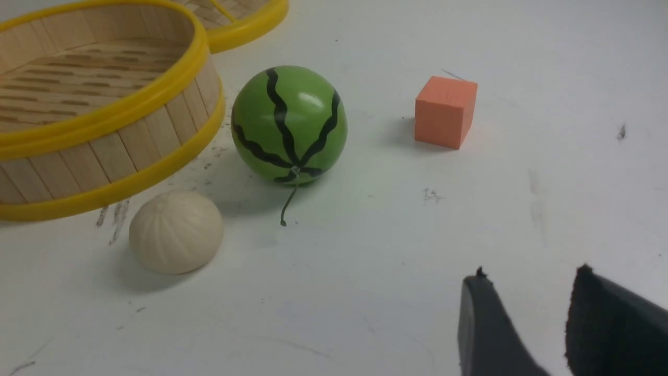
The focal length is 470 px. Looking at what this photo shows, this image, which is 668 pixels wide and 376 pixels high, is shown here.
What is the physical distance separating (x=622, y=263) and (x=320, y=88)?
0.635 ft

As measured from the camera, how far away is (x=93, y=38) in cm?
44.7

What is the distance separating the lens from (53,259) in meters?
0.295

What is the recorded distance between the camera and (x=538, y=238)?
0.886ft

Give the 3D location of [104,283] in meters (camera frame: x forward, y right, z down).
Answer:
(0.277, -0.140, 0.051)

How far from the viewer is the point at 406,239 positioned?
280 mm

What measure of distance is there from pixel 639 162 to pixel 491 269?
0.135 m

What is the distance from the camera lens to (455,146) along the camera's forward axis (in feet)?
1.092

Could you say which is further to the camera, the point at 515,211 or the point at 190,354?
the point at 515,211

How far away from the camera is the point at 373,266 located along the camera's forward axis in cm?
26.8

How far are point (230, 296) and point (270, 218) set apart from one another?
0.060 metres

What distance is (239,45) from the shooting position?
1.581 ft

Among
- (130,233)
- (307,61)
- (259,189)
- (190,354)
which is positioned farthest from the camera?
(307,61)

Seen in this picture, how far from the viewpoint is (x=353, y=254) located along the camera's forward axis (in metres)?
0.276

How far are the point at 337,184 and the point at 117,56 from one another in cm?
25.8

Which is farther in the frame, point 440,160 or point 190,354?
point 440,160

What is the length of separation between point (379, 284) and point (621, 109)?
232mm

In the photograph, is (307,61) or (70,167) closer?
(70,167)

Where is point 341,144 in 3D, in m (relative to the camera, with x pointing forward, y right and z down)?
(0.304, -0.002, -0.034)

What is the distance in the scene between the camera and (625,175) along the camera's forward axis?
300 mm

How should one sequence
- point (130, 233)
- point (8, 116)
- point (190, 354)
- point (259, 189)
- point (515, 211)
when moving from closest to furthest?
point (190, 354) < point (130, 233) < point (515, 211) < point (259, 189) < point (8, 116)

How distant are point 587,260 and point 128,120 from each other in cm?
28.5

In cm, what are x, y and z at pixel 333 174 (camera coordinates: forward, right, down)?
(32.8, -0.7, -1.6)
